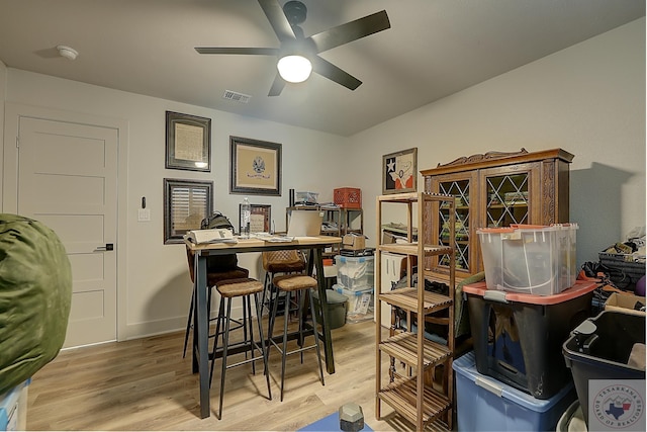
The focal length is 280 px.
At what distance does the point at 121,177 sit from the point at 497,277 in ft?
11.2

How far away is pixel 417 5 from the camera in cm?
172

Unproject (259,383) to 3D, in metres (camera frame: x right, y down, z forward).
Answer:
(-0.49, 1.28, 2.13)

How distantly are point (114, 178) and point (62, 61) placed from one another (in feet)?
3.47

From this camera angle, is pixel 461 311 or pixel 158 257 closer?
pixel 461 311

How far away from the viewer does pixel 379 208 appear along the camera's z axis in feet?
5.72

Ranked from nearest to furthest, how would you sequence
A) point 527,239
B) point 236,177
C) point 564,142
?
point 527,239 < point 564,142 < point 236,177

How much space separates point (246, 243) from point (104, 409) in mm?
1451

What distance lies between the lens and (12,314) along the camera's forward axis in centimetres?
68

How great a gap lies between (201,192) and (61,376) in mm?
1991

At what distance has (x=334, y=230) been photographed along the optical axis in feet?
12.7

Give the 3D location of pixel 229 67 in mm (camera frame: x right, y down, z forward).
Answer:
(-813, -1292, 2426)

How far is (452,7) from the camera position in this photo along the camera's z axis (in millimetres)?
1729

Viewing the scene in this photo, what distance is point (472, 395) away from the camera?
1.50 m

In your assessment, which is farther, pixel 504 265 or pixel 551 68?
pixel 551 68

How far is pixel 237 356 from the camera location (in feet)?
8.33

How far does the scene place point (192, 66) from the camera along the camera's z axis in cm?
241

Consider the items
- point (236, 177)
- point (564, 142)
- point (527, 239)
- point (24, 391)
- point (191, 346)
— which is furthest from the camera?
point (236, 177)

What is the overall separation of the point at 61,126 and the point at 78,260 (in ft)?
4.24

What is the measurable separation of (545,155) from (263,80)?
2351 mm

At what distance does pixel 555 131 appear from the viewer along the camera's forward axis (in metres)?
2.19

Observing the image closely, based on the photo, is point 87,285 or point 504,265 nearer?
point 504,265

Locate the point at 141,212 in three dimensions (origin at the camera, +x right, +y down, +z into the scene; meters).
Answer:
(-1.97, -0.03, 3.01)
